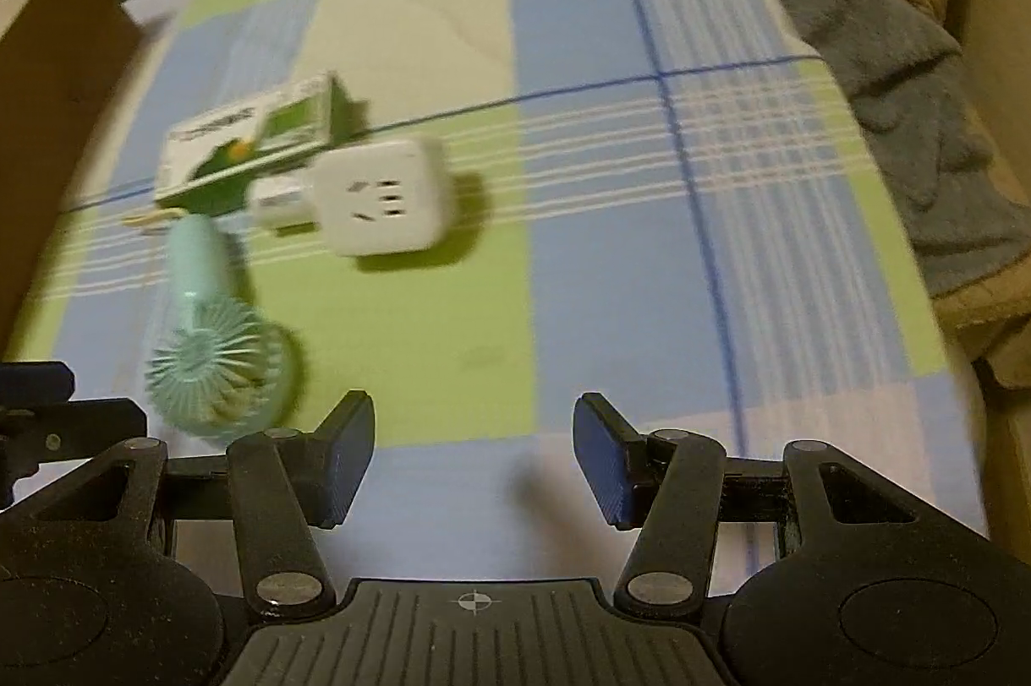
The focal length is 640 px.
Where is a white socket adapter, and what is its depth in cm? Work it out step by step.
Location: (388, 194)
Endpoints: (342, 148), (363, 256)
Size in pixels = √((363 − 342)² + (256 − 148)²) = 110 px
True size ≈ 4.8 cm
Distance = focal length × true size ÷ size in pixels = 640 × 4.8 ÷ 110 = 27.9 cm
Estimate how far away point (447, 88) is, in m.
0.34
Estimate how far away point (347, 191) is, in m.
0.27
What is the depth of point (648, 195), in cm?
27.4
